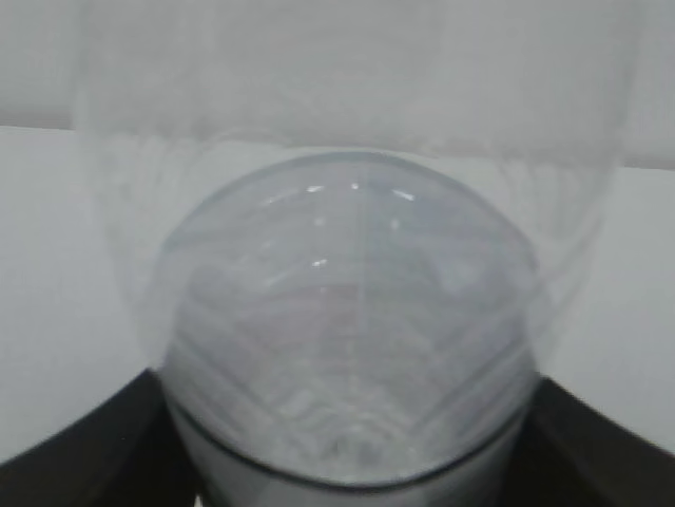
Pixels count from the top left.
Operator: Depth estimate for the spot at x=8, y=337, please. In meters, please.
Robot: About 0.235 meters
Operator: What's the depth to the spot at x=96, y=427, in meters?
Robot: About 0.079 meters
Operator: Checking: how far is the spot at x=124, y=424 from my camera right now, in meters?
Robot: About 0.080 meters
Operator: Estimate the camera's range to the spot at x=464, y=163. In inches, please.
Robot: About 14.1 inches
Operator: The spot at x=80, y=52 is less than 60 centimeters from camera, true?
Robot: Yes
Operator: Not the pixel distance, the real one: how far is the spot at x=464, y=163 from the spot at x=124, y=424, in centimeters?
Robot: About 31.3 centimeters
